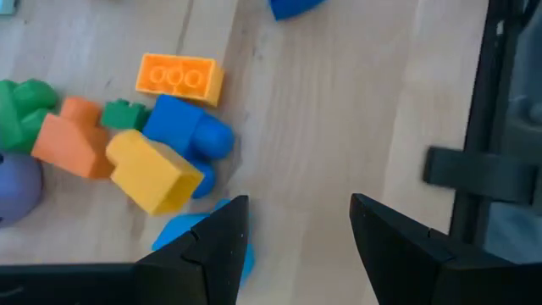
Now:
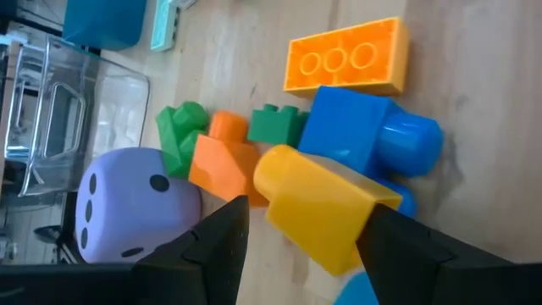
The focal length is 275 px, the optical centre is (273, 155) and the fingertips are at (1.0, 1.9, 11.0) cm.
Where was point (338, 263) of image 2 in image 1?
[154, 206]
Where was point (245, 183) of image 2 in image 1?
[95, 160]
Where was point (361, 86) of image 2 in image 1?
[189, 99]
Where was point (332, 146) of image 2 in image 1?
[167, 135]
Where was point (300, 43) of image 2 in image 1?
[151, 58]
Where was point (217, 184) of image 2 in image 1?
[65, 159]
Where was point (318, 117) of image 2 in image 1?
[158, 115]
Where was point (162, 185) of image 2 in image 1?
out of view
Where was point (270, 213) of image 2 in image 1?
[116, 176]
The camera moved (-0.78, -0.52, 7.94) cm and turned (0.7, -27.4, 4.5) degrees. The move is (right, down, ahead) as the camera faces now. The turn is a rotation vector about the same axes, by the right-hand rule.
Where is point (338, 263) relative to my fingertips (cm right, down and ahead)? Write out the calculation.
In image 1: (154, 206)
Lens distortion: small
Corrected for the turn = (154, 206) rotated by (-0.7, 27.4, -4.5) degrees = (296, 209)
Disparity in y = 209 - 263 = -54 px
Pixels from centre = 209 - 155 = 54 px
Depth = (focal length * move down - pixels from centre * move ahead) / disparity = (275 * (-0.52) - 54 * 7.94) / (-54) = (-143 - 428.76) / (-54) = -571.76 / (-54) = 10.6 cm
Right of the camera = (x - centre x) * depth / focal length = (338 - 273) * 10.6 / 275 = 2.5 cm
Down from the camera = (y - centre y) * depth / focal length = (263 - 155) * 10.6 / 275 = 4.2 cm
From the fingertips = (right, down, depth) - fingertips = (2.5, 4.2, 10.6) - (1.0, 1.9, 11.0) = (1.5, 2.3, -0.4) cm
Between the fingers? no
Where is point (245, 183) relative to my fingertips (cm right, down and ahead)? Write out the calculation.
In image 1: (95, 160)
Lens distortion: small
Corrected for the turn = (95, 160) rotated by (-0.7, 27.4, -4.5) degrees = (247, 169)
Disparity in y = 169 - 183 = -14 px
Pixels from centre = 169 - 155 = 14 px
Depth = (focal length * move down - pixels from centre * move ahead) / disparity = (275 * (-0.52) - 14 * 7.94) / (-14) = (-143 - 111.16) / (-14) = -254.16 / (-14) = 18.2 cm
Right of the camera = (x - centre x) * depth / focal length = (245 - 273) * 18.2 / 275 = -1.9 cm
Down from the camera = (y - centre y) * depth / focal length = (183 - 155) * 18.2 / 275 = 1.9 cm
From the fingertips = (right, down, depth) - fingertips = (-1.9, 1.9, 18.2) - (1.0, 1.9, 11.0) = (-2.9, 0.0, 7.2) cm
Between the fingers? no
